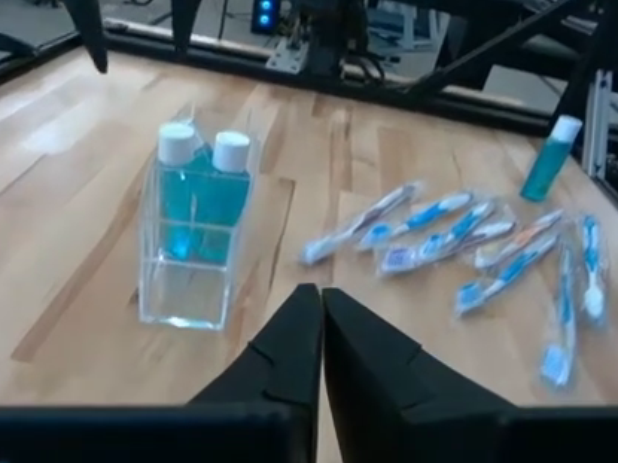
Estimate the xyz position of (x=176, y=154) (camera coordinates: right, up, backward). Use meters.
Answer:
(-0.080, 0.047, -0.286)

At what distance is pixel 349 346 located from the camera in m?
0.081

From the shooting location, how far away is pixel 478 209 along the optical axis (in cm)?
44.4

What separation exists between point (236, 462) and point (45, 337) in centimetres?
25.9

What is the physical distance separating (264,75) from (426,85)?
218 millimetres

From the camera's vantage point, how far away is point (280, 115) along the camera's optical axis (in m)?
0.559

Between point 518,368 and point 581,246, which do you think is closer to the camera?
point 518,368

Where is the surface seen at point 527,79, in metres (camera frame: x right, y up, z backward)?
(0.359, 0.251, -0.812)

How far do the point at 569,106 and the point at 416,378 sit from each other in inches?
27.34

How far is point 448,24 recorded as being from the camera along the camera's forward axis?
1057mm

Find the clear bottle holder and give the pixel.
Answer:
[192, 232]

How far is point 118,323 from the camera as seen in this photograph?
0.887 feet

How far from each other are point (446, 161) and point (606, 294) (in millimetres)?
212

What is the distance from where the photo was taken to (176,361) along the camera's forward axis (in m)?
0.259

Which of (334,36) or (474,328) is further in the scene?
(334,36)

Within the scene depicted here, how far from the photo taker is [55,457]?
3.5 cm

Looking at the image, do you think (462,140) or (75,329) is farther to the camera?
(462,140)

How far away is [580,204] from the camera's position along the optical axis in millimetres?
514
